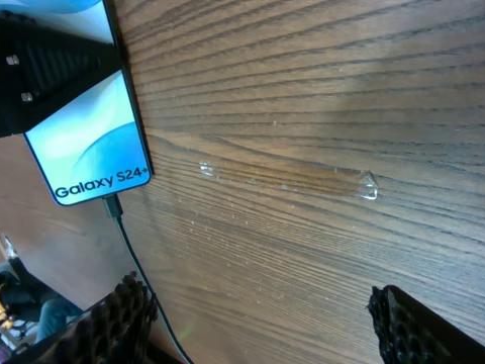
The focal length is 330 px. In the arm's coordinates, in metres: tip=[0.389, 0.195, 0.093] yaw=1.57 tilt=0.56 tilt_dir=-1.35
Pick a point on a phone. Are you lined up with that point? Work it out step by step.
Phone: at (86, 143)
Where the gripper would land: (373, 161)
Offset right in the picture ≈ -0.209 m
Offset up in the picture ≈ -0.028 m, ignoring height (the point only appears above the landing spot because of the viewpoint)
Picture right, in the arm's axes = (cos(yaw), sin(yaw)) = (cos(1.57), sin(1.57)) = (0.001, 1.000)
Picture up, in the arm's axes = (-sin(yaw), cos(yaw)) = (-1.000, 0.001)
Move = offset right × picture right + offset up × picture up = -0.209 × (0.001, 1.000) + (-0.028) × (-1.000, 0.001) = (0.028, -0.209) m
Target = tip + move = (0.389, 0.195) + (0.028, -0.209) = (0.417, -0.014) m
Length of the move = √(0.028² + (-0.209)²) = 0.211 m
Lined up (within 0.02 m)? 0.211 ≥ 0.02, so no
